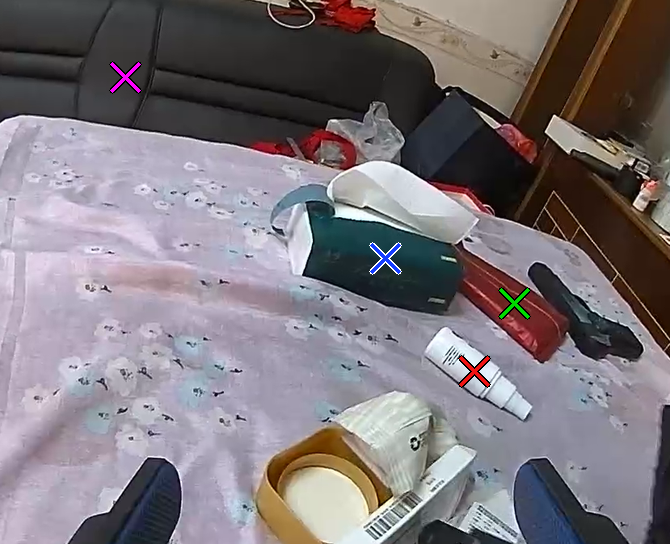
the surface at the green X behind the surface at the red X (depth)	0.12 metres
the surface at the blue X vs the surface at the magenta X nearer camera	The surface at the blue X
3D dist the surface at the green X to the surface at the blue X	0.17 metres
